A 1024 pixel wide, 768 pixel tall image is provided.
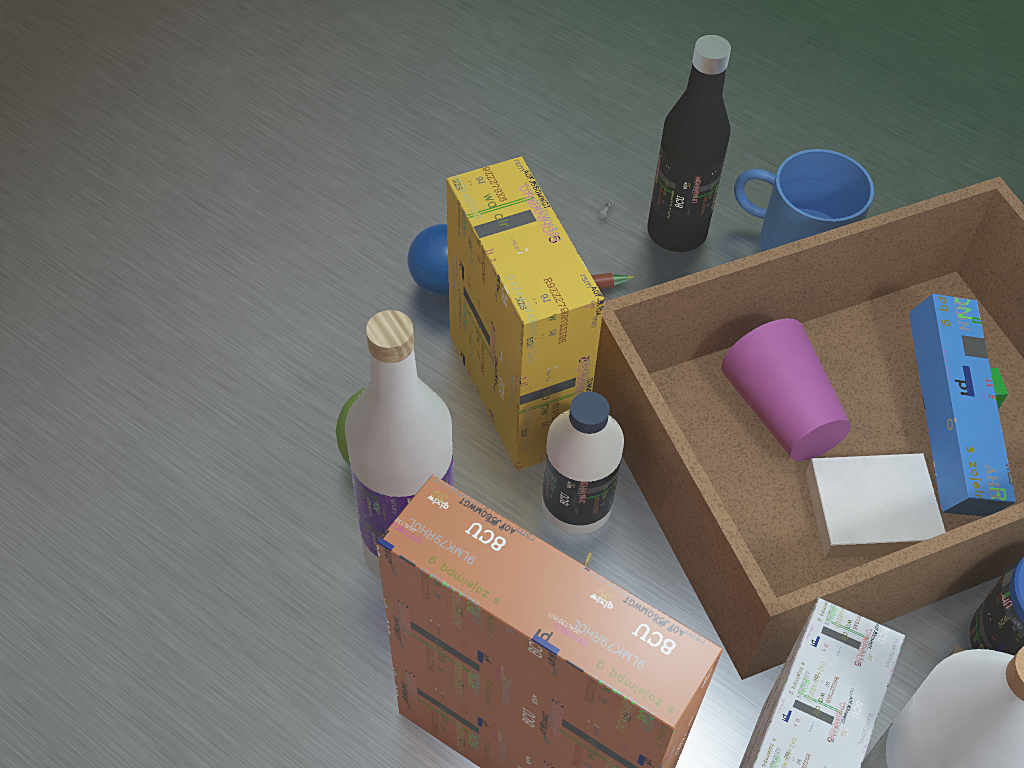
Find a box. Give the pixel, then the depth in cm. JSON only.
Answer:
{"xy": [518, 304], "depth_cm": 95.7}

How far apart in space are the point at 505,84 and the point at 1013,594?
2.445ft

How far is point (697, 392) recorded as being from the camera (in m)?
1.17

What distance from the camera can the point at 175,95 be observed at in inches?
53.96

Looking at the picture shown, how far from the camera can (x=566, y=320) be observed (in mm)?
965

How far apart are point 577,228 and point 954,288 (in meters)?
0.37

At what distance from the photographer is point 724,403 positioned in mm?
1163

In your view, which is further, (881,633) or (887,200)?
(887,200)

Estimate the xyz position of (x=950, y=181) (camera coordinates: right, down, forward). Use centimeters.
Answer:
(44.8, -20.7, 132.8)

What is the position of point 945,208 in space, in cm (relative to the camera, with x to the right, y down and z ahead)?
(38.5, -15.6, 115.3)

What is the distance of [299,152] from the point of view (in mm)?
1328

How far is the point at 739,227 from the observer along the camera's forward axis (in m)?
1.29

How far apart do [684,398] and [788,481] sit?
0.390 ft

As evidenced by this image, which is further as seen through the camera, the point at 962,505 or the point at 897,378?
the point at 897,378

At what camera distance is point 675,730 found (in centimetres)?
71.7

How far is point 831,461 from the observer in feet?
3.62

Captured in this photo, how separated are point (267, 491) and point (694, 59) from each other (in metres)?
0.52

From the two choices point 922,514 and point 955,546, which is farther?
point 922,514
